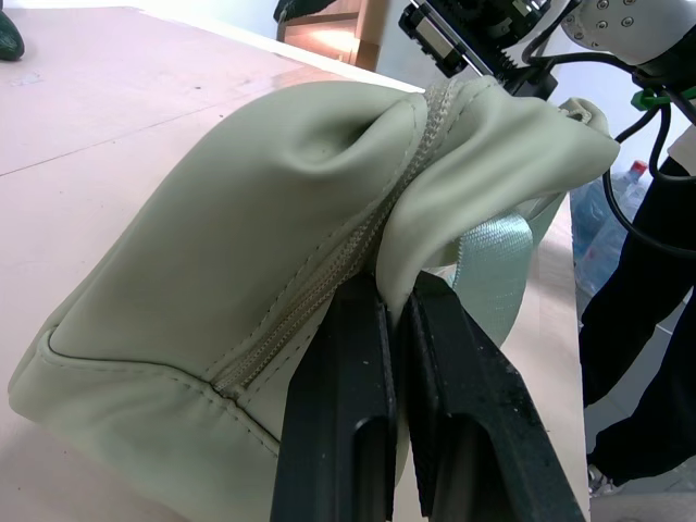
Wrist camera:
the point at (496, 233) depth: 9.4cm
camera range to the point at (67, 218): 25.4cm
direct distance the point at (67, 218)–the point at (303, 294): 22.8cm
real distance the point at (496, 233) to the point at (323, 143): 4.2cm
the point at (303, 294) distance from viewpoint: 9.4cm
